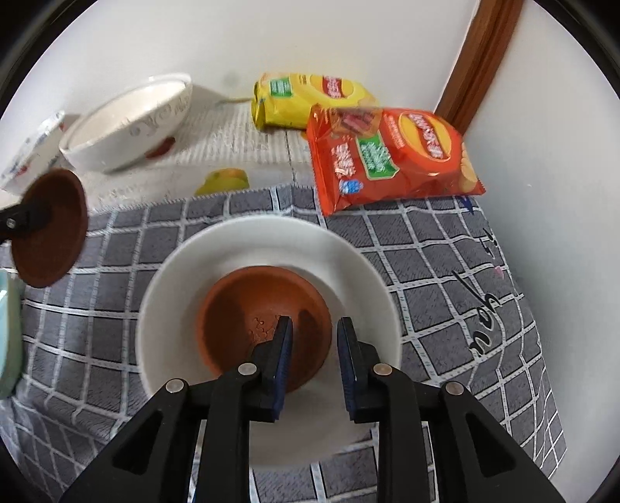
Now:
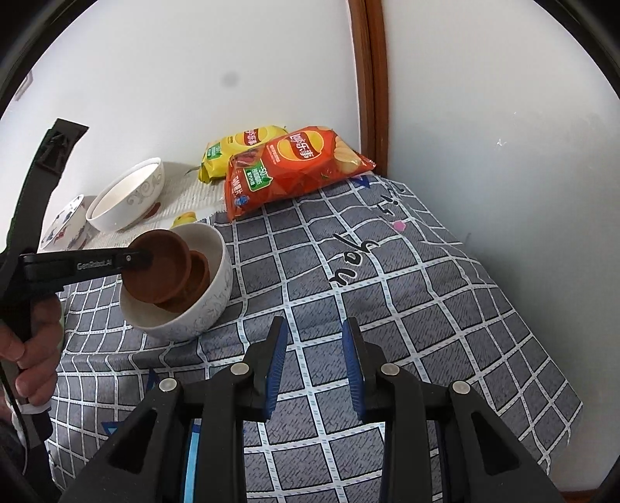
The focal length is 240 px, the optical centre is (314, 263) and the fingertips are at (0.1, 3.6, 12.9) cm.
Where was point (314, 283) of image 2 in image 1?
[457, 349]
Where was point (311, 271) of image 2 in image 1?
[446, 326]
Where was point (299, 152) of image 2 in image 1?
[427, 145]
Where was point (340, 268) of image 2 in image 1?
[476, 331]
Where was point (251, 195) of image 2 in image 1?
[367, 185]
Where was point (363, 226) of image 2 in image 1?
[483, 272]
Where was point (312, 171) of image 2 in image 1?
[440, 179]
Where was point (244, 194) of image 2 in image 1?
[357, 178]
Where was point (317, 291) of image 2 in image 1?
[463, 362]
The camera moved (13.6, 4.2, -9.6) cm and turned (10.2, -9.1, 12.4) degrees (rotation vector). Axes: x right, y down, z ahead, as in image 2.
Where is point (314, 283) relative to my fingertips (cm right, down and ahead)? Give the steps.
Match in image 1: (457, 349)
Lens distortion: too large to triangulate
Depth by eye ≈ 20.9 cm
Right of the camera = (x - centre x) × depth / focal length = (314 - 314) × 20.9 / 240 = 0.0 cm
Down from the camera = (y - centre y) × depth / focal length = (283 - 263) × 20.9 / 240 = 1.7 cm
From the fingertips = (right, down, depth) - fingertips = (0.0, 1.7, 20.9) - (0.1, 3.6, 12.9) = (-0.1, -1.9, 8.0) cm
Between the fingers? no
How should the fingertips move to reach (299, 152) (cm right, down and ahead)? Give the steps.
Match in image 1: (427, 145)
Lens distortion: too large to triangulate
Depth by eye ≈ 29.2 cm
Right of the camera ≈ -2.0 cm
Down from the camera ≈ -14.7 cm
From the fingertips = (right, down, depth) - fingertips = (-2.0, -14.7, 29.2) - (0.1, 3.6, 12.9) = (-2.1, -18.3, 16.3) cm
Between the fingers? no
